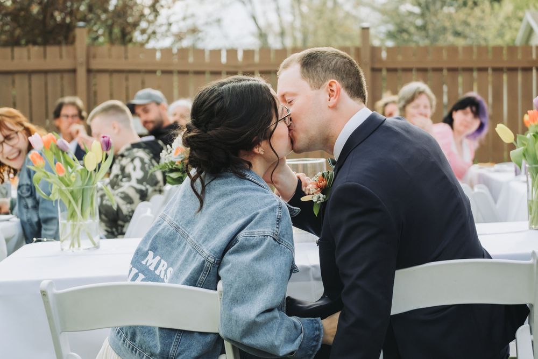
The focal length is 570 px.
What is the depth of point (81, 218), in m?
2.543
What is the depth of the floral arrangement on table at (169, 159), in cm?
304.3
